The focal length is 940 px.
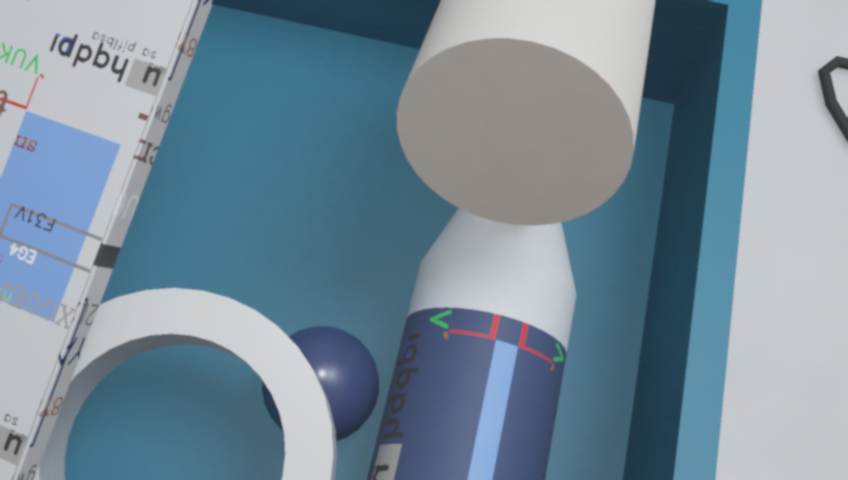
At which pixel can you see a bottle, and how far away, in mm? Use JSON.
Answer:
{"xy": [480, 356], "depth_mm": 313}

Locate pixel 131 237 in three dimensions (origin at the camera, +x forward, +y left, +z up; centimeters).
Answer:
(38.9, 12.1, 0.1)

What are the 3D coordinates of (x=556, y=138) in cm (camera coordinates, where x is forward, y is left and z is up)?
(26.1, -3.7, 2.8)

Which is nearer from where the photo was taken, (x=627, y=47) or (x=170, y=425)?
(x=627, y=47)

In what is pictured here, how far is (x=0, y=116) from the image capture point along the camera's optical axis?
0.291 meters

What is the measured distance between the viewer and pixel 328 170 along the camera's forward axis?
405mm

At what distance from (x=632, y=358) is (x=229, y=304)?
166mm

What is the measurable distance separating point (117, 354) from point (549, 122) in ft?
0.531

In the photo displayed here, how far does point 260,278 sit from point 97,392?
0.076 meters

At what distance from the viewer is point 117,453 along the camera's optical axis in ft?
1.160

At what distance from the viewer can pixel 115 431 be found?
357 mm

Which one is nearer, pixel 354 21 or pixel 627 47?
pixel 627 47

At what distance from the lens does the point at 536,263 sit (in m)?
0.330

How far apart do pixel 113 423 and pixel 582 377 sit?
18.2 cm

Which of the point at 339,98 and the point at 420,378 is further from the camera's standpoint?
the point at 339,98

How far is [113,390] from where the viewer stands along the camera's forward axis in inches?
14.29

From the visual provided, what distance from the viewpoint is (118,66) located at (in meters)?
0.285

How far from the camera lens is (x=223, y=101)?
0.417 m
